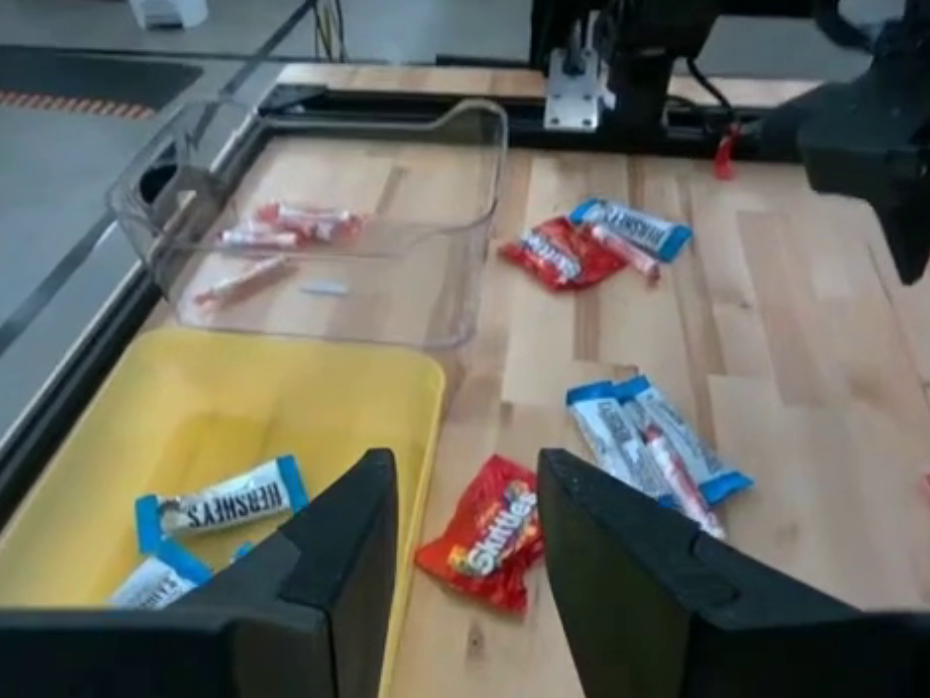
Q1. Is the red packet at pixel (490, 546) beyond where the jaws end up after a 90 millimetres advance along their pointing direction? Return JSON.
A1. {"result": true}

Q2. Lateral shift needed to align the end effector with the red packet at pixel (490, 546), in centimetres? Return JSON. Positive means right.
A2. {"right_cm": 3.1}

